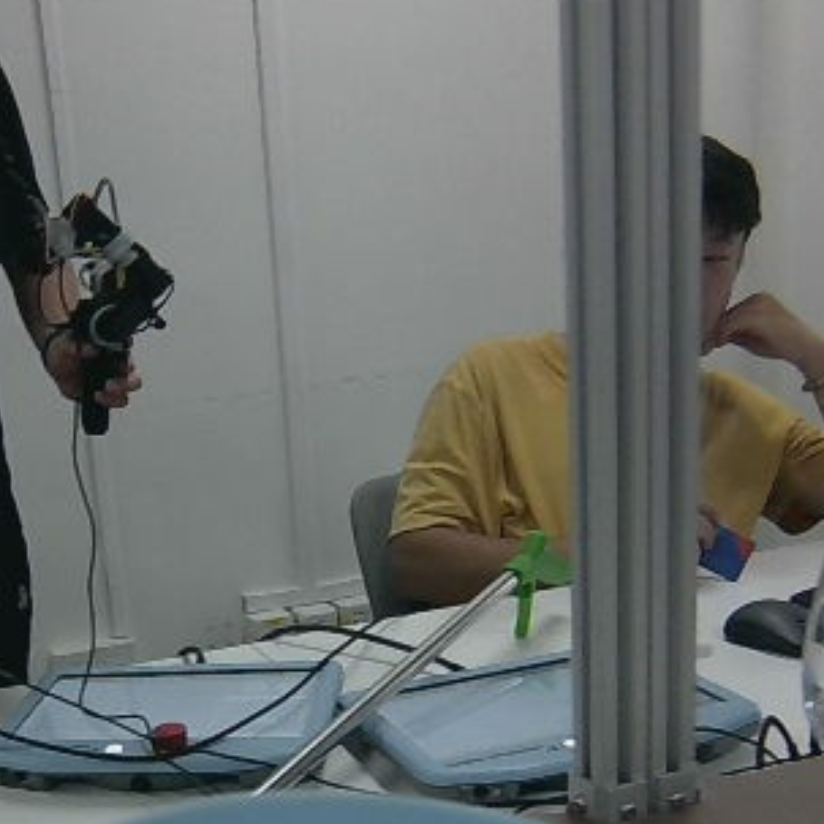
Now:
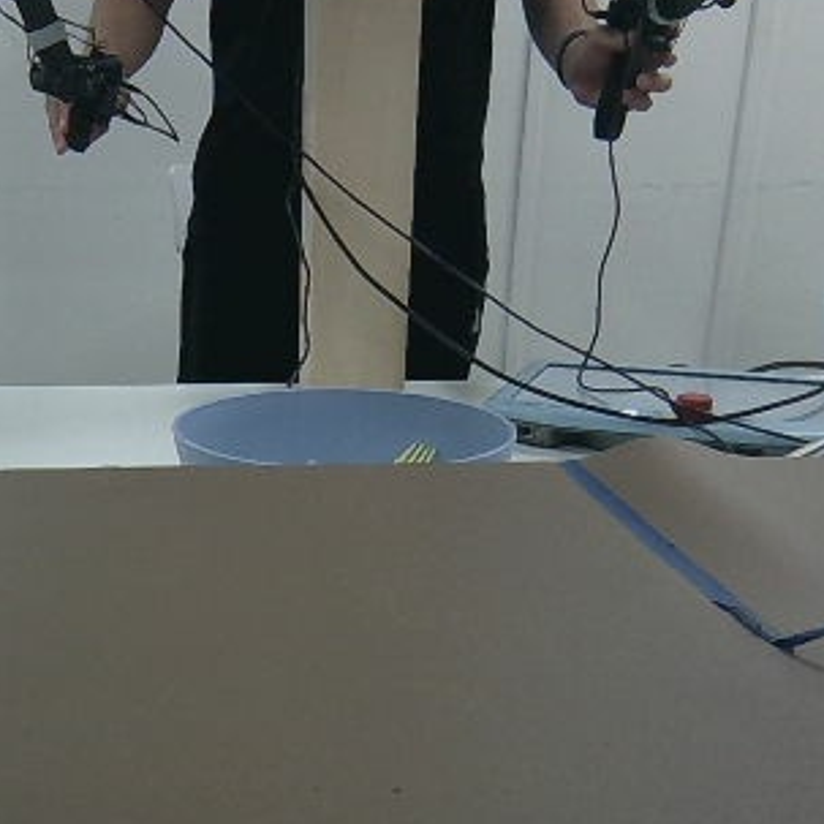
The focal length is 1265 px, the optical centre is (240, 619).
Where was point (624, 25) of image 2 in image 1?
[82, 339]
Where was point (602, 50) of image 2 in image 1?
[71, 357]
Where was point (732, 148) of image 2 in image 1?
[280, 358]
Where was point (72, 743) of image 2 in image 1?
out of view
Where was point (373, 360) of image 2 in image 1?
out of view
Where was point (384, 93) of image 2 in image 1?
out of view
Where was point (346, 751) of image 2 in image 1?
out of view
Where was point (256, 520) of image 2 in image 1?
out of view
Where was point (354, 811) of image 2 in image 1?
out of view
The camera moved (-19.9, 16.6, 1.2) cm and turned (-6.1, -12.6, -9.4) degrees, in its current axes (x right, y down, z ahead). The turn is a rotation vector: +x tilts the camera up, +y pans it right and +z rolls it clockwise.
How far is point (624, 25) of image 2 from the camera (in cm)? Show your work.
Same point in image 1: (82, 339)
Lens distortion: small
Without the rotation = (82, 339) rotated by (6.1, 12.6, 9.4) degrees = (421, 194)
Disparity in x = 421 - 624 = -203 px
Pixels from centre = 421 - 240 = 181 px
Depth = (focal length * move right - pixels from centre * move ahead) / disparity = (1265 * (-19.9) - 181 * 1.2) / (-203) = (-25173.5 - 217.2) / (-203) = -25390.7 / (-203) = 125.1 cm
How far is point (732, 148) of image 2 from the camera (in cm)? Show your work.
Same point in image 1: (280, 358)
Lens distortion: small
Without the rotation = (280, 358) rotated by (6.1, 12.6, 9.4) degrees = (627, 236)
Disparity in x = 627 - 732 = -105 px
Pixels from centre = 627 - 240 = 387 px
Depth = (focal length * move right - pixels from centre * move ahead) / disparity = (1265 * (-19.9) - 387 * 1.2) / (-105) = (-25173.5 - 464.4) / (-105) = -25637.9 / (-105) = 244.2 cm
